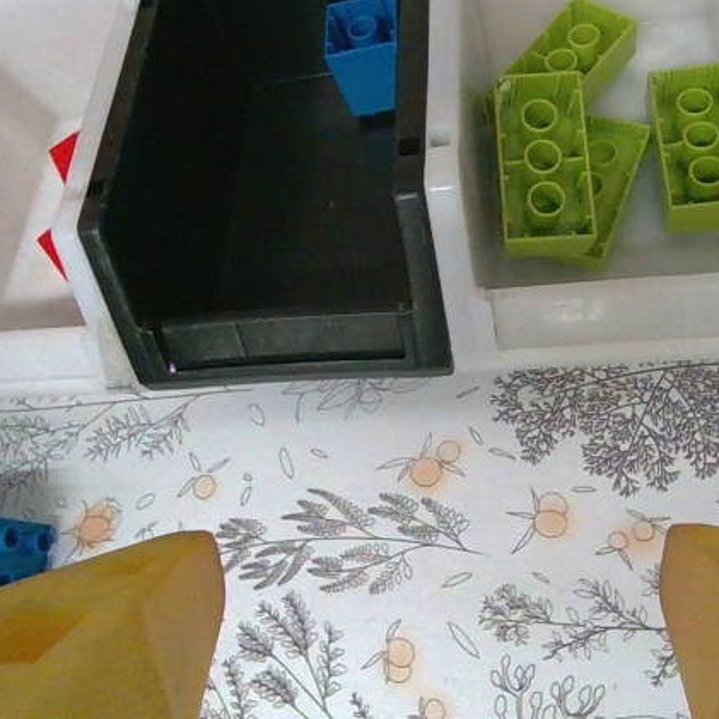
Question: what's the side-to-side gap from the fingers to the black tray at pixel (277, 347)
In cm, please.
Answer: left by 5.6 cm

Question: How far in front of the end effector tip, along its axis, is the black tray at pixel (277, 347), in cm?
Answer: 14.0 cm

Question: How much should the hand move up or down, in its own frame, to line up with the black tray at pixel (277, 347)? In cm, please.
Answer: down by 4.1 cm

